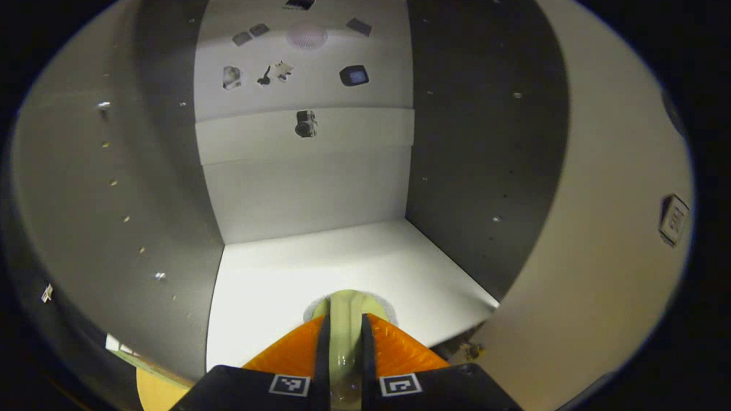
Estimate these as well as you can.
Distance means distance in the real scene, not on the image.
spatial distance the point at [323, 138] to the point at [237, 277]: 27.5 centimeters
camera-to-point at [196, 322] distance: 17.0 centimeters
larger camera distance the point at [397, 367] or the point at [387, 346]: the point at [387, 346]
the point at [323, 138] distance to camera: 35.1 centimeters
deeper of the point at [505, 70] and the point at [237, 277]: the point at [237, 277]
the point at [226, 309] z distance from camera: 21.8 centimeters
estimated 3D distance, the point at [196, 322] to the point at [387, 346]: 21.5 centimeters
real distance the point at [226, 309] to the point at [397, 367]: 24.1 centimeters
